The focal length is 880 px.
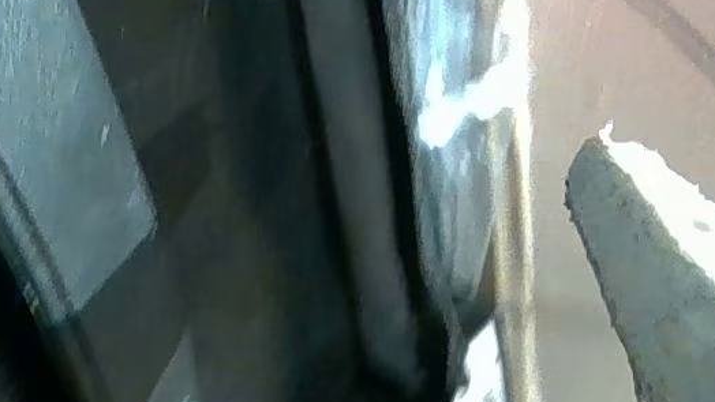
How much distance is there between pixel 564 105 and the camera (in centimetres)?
48.4

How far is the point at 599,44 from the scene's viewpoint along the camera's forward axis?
473 millimetres

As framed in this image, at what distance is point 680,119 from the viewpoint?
501mm

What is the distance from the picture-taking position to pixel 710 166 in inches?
20.22
